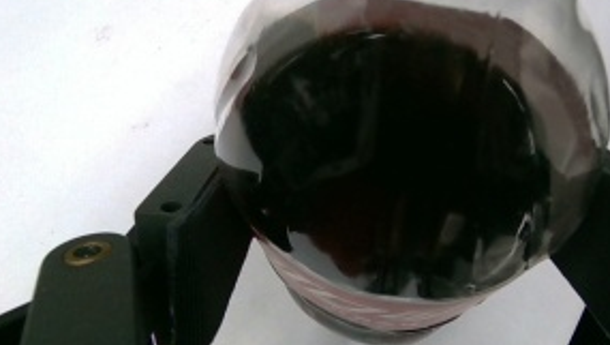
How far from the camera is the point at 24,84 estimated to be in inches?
10.09

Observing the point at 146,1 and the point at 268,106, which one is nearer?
the point at 268,106

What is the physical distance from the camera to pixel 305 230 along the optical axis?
0.08 metres

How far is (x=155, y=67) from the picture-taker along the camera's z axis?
255 millimetres

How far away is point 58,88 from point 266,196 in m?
0.22

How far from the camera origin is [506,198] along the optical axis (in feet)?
0.23

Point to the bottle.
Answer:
[409,189]

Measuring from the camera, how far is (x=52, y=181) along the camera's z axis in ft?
0.77

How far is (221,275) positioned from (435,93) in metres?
0.05

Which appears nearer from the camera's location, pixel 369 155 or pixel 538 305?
pixel 369 155

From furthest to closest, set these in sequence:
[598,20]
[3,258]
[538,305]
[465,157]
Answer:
[598,20], [3,258], [538,305], [465,157]

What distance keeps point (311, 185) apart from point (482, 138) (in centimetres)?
2.7

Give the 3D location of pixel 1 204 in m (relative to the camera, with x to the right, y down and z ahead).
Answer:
(-0.139, 0.014, 0.231)

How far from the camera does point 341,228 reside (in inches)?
2.89

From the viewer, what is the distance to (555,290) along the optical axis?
0.19 m

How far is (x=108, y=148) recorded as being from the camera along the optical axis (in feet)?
0.78

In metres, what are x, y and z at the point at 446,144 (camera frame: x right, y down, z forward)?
(0.021, -0.004, 0.066)
